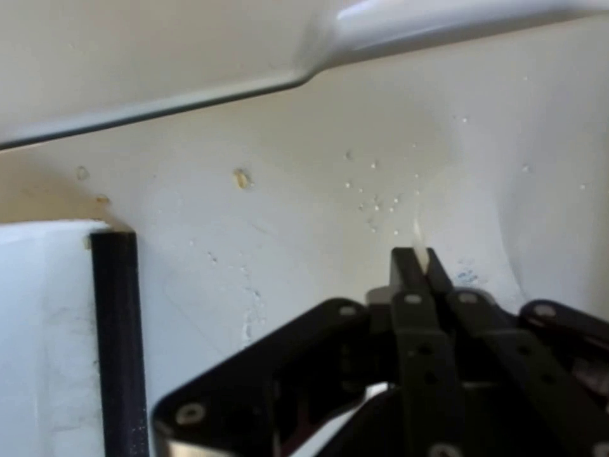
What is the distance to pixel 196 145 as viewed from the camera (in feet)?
0.727

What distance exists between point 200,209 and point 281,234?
0.040 m

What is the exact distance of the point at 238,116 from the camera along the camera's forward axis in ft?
0.725

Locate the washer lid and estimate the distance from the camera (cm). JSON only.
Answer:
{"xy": [298, 139], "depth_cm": 21.9}

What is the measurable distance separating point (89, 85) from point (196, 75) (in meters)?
0.051

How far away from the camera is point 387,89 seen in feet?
0.715

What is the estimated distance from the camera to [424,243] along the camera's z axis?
0.214m

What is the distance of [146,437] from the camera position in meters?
0.080

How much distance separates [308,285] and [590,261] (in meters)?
0.131

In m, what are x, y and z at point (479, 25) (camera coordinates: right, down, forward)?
(0.086, -0.100, 0.226)

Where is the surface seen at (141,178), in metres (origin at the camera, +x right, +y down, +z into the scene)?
(-0.076, -0.024, 0.222)

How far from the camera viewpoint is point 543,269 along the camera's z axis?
21.0 cm

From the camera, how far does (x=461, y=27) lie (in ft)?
0.743

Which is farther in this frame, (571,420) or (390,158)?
(390,158)

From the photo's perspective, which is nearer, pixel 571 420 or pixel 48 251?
pixel 571 420

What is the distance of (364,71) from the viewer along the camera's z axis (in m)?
0.219

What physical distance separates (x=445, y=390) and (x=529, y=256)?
0.491 ft
